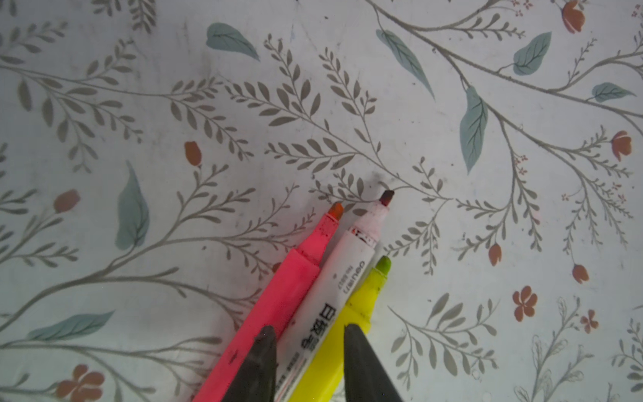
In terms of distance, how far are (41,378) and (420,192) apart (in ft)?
0.57

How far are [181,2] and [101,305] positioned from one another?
12.2 cm

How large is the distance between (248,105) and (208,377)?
0.10m

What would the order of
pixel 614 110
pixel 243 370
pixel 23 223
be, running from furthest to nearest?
pixel 614 110, pixel 23 223, pixel 243 370

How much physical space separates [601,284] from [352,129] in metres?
0.17

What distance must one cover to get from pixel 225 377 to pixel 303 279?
4.5cm

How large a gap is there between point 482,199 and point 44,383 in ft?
0.68

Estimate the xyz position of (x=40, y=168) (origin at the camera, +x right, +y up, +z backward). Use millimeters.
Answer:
(-110, 12, -96)

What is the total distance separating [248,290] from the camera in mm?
113

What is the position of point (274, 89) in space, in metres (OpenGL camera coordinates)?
(-0.021, 0.047, -0.113)

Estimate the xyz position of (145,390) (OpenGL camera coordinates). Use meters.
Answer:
(-0.073, -0.073, -0.106)

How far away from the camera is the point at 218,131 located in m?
0.11

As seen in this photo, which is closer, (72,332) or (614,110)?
(72,332)

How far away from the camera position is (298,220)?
117 millimetres

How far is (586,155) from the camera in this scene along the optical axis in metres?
0.15

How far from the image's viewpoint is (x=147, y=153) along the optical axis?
104 mm

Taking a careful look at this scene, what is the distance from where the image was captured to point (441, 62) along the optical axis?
12.9 centimetres

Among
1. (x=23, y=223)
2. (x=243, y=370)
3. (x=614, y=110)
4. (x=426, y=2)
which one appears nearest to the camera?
(x=243, y=370)

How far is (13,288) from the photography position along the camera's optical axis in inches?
3.77

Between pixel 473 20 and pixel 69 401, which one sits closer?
pixel 69 401

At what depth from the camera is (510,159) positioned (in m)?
0.14

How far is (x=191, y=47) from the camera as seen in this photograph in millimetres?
106

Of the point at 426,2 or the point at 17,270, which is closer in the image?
the point at 17,270
